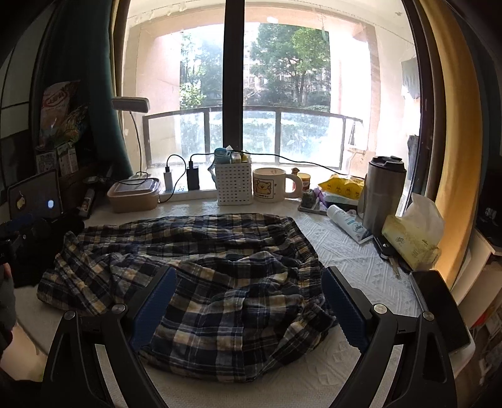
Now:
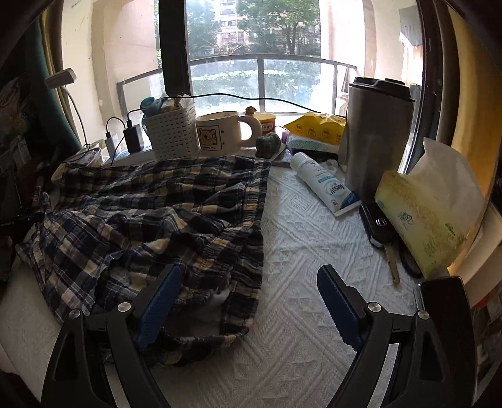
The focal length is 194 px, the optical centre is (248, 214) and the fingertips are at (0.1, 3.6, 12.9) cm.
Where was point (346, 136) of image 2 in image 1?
[363, 195]
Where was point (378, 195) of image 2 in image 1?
[383, 229]
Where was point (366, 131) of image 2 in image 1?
[377, 192]
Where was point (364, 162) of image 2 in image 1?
[375, 211]
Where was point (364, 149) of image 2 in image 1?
[375, 203]
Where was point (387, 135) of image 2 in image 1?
[390, 193]
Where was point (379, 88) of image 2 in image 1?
[386, 167]
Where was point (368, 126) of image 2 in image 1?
[378, 189]
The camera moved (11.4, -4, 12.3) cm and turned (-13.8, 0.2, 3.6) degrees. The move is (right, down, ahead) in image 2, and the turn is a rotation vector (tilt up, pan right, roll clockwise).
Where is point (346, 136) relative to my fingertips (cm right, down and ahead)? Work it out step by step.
In image 1: (363, 195)
Lens distortion: too large to triangulate
Depth ~ 23.8 cm
Right of the camera ~ 14.1 cm
Down from the camera ~ -11.4 cm
From the fingertips = (right, down, depth) - fingertips = (14.1, -11.4, 23.8) - (0.1, 3.6, 12.9) = (14.0, -15.0, 10.9) cm
Between the fingers? no
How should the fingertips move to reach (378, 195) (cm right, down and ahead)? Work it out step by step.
In image 1: (383, 229)
Lens distortion: too large to triangulate
Depth ~ 18.8 cm
Right of the camera ~ 15.1 cm
Down from the camera ~ -2.3 cm
From the fingertips = (right, down, depth) - fingertips = (15.1, -2.3, 18.8) - (0.1, 3.6, 12.9) = (15.0, -5.9, 5.9) cm
Between the fingers? no
